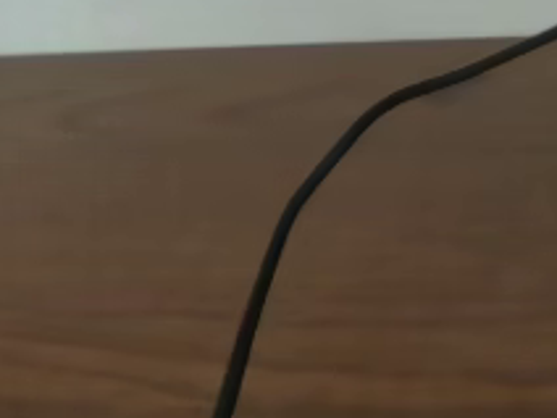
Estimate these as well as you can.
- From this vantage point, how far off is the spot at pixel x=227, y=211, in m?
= 0.45
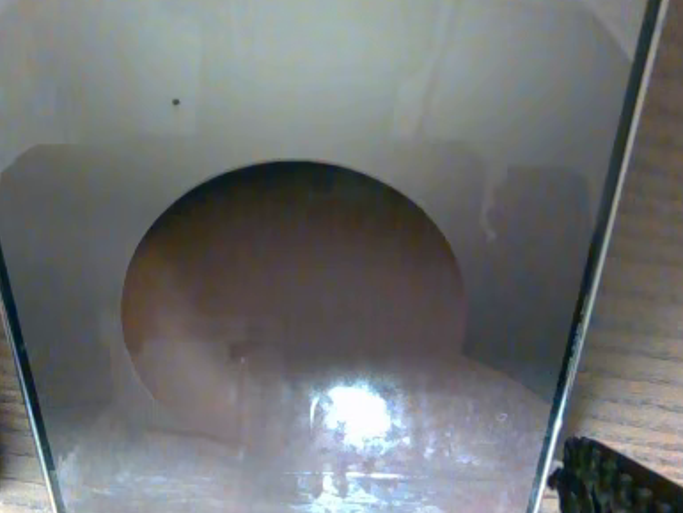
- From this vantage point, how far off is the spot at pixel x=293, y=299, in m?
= 0.08
